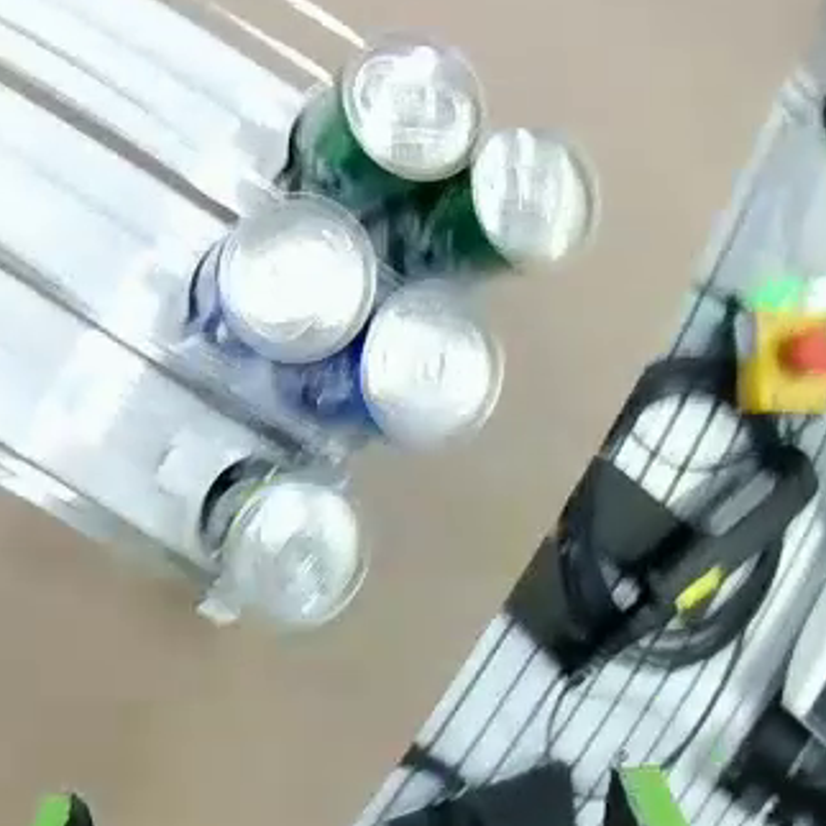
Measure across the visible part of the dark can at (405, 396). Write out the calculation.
Actual span ≈ 4.3 cm
Edge pixels: (366, 334), (436, 444)
Span in the image = √((436 − 366)² + (444 − 334)²) = 130 px
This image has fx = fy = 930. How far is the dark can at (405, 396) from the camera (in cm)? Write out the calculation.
Depth = focal length × actual span ÷ span in the image = 930 × 4.3 ÷ 130 = 30.8 cm
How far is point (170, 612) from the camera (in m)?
0.442
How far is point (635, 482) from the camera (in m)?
0.636
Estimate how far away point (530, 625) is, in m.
0.649
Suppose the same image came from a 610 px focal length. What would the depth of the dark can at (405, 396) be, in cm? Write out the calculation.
Depth = focal length × actual span ÷ span in the image = 610 × 4.3 ÷ 130 = 20.2 cm
